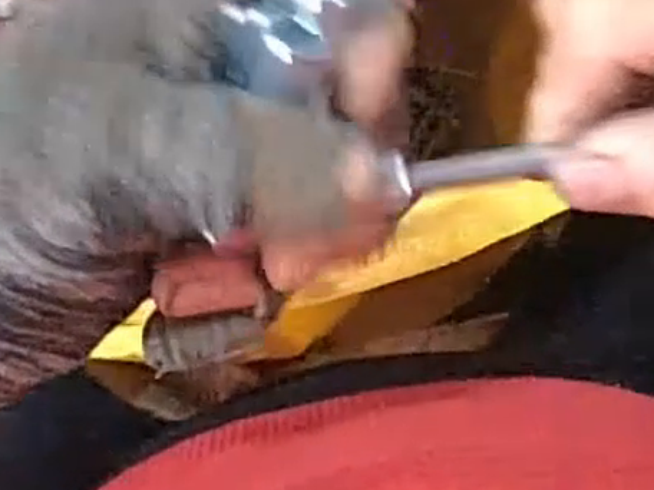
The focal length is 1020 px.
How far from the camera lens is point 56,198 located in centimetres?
18.5

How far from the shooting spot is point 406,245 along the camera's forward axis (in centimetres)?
36.7

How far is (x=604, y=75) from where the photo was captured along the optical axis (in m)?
0.196

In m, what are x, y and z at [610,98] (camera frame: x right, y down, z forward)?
(0.056, -0.029, 0.199)

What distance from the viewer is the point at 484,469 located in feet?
0.933

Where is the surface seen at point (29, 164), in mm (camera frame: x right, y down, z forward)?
(-53, -15, 184)

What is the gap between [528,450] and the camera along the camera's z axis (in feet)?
0.965

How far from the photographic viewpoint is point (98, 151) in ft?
0.609

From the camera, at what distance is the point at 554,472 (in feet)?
0.934

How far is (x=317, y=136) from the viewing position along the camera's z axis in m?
0.193

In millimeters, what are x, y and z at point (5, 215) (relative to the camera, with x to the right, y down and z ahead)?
(-58, -6, 187)

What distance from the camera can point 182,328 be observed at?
0.234 metres
